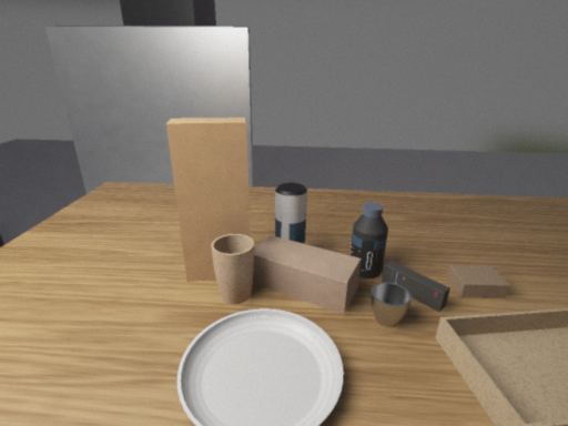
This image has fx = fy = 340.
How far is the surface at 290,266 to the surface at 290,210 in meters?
0.099
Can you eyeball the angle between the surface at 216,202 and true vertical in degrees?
0
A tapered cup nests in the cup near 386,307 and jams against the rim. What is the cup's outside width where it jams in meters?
0.045
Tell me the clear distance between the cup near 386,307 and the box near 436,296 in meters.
0.042
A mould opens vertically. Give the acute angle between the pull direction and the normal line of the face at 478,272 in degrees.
0
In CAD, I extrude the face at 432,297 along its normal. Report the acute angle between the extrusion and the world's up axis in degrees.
90
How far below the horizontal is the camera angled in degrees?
25
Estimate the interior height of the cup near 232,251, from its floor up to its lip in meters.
0.085
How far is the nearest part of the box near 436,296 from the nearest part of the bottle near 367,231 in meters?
0.012
